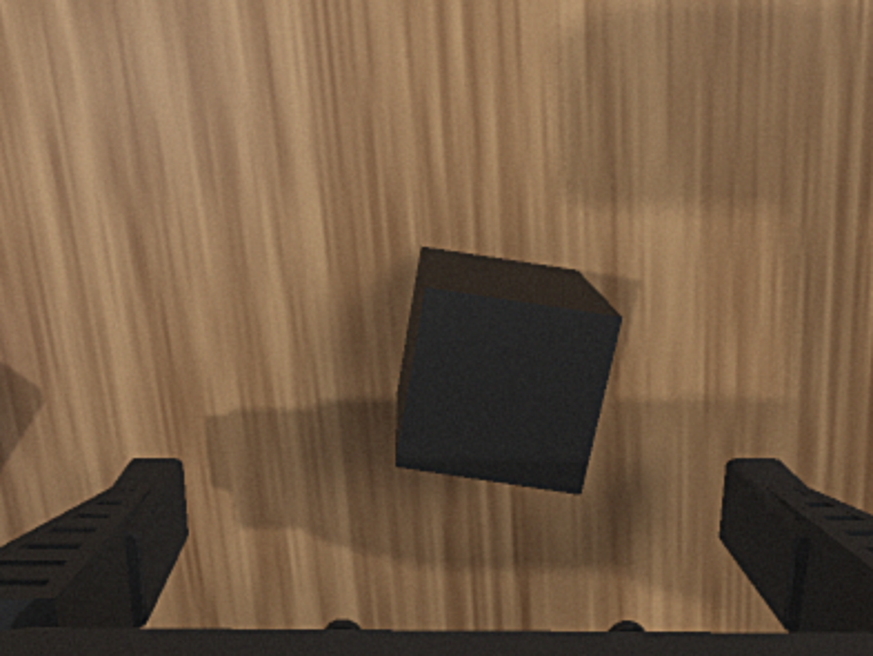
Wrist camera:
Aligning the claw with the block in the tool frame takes 0.3 inches to the right and 1.2 inches up.
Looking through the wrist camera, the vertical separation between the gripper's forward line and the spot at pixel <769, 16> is 3.6 inches up.
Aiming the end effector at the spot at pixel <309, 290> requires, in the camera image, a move up.
